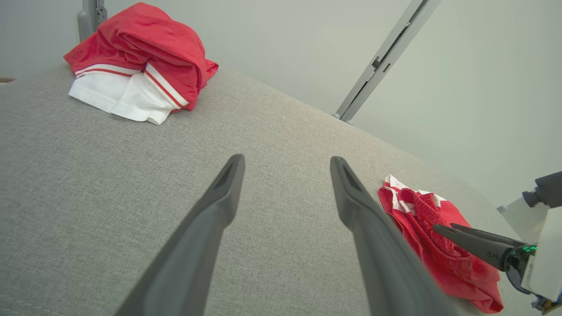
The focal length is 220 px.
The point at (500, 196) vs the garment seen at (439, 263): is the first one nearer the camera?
no
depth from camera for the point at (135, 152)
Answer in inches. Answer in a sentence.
The point at (135, 152) is at a depth of 9.2 in.
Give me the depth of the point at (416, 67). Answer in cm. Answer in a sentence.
The distance from the camera to the point at (416, 67) is 76.3 cm.
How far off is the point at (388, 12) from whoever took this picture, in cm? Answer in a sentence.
Seen from the camera, the point at (388, 12) lies at a depth of 67.8 cm.
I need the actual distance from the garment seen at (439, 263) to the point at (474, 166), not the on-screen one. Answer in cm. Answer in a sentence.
distance from the garment seen at (439, 263) to the point at (474, 166) is roughly 95.4 cm
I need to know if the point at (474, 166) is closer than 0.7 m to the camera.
no
